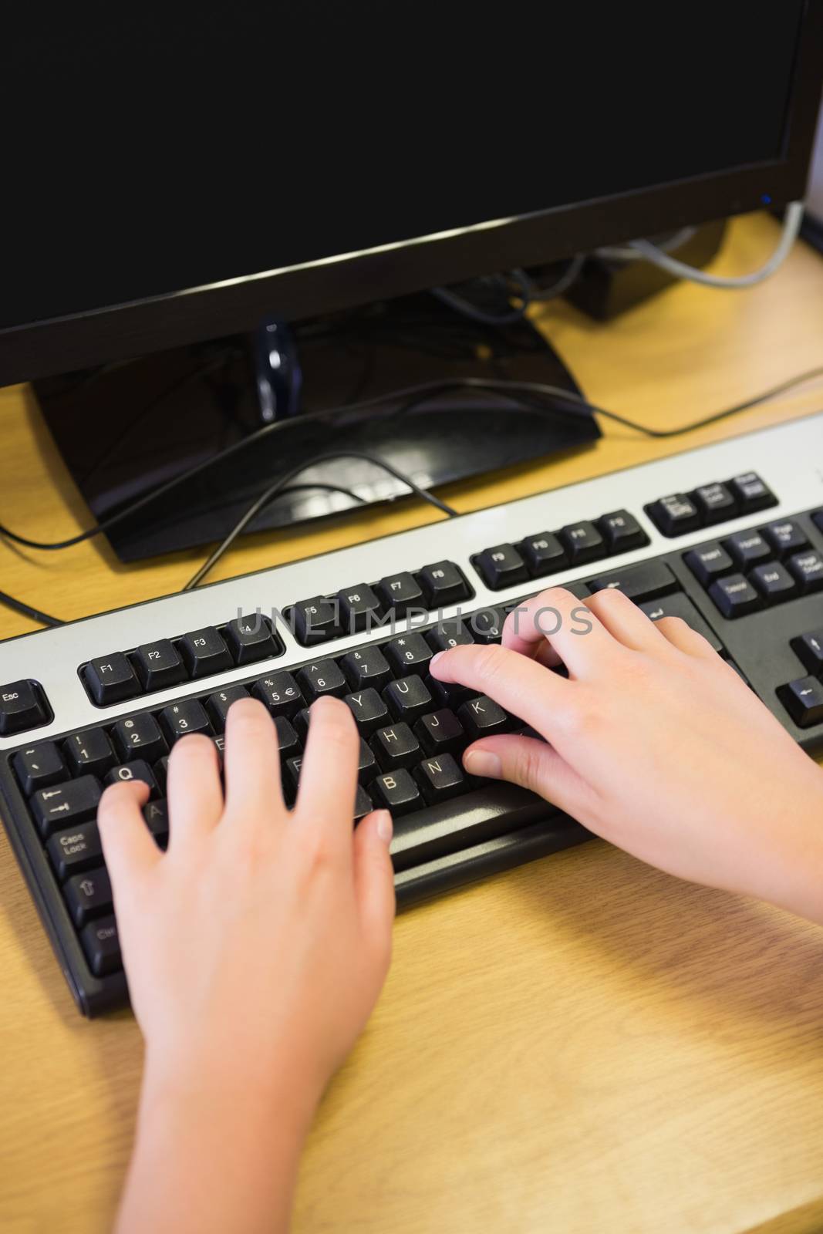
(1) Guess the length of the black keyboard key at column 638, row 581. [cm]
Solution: 3.4
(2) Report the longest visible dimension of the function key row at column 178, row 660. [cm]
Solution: 7.3
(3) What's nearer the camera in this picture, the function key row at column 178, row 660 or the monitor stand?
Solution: function key row
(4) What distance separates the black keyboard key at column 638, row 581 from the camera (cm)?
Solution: 70.8
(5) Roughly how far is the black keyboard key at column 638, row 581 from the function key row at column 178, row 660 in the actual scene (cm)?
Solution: 18.6
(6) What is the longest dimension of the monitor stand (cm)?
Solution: 22.6
